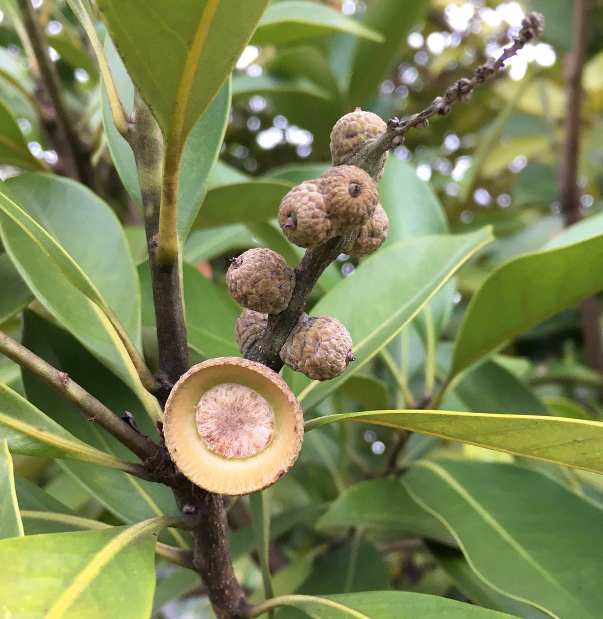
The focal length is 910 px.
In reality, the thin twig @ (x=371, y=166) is 0.5 centimetres wide.
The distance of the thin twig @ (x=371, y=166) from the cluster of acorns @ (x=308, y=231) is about 1.5 centimetres.
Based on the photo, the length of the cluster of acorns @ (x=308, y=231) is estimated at 4.2 centimetres.
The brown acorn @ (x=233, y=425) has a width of 2.2 centimetres.
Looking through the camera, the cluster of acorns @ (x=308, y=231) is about 13.9 centimetres away.
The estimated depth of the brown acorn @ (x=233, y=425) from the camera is 15.0 centimetres.
